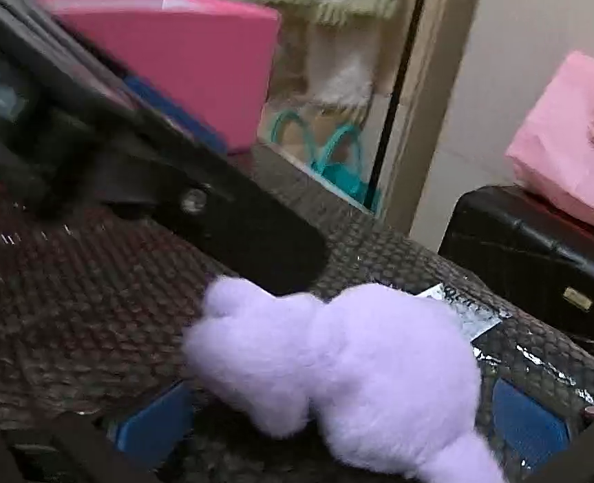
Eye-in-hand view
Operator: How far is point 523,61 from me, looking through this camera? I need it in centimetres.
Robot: Maybe 91.3 centimetres.
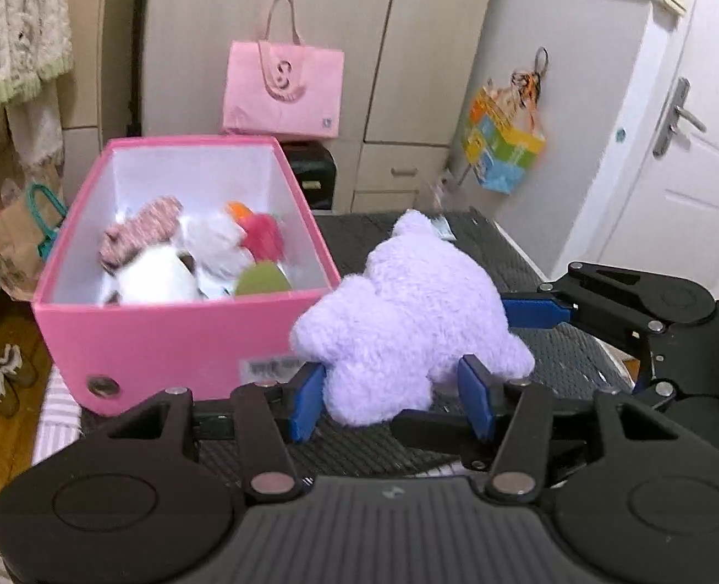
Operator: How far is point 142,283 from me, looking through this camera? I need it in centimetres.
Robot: Maybe 26.5 centimetres.
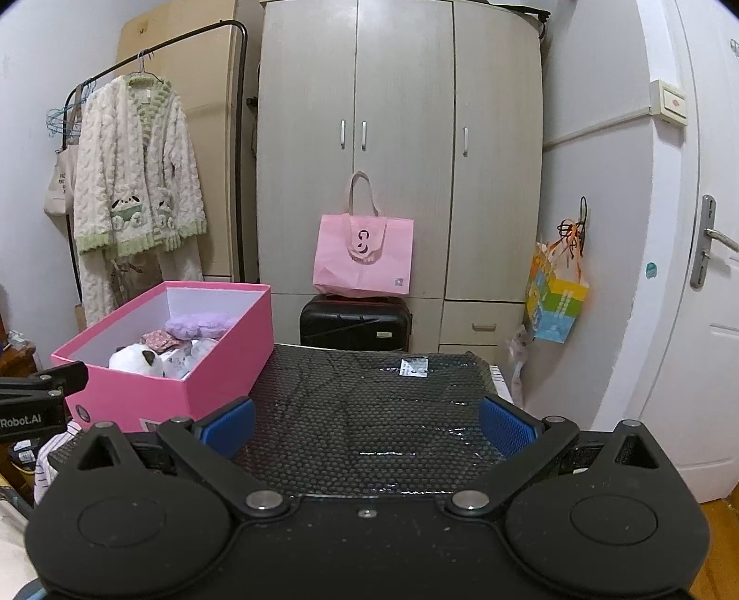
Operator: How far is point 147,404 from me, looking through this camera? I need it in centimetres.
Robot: Maybe 27.0 centimetres.
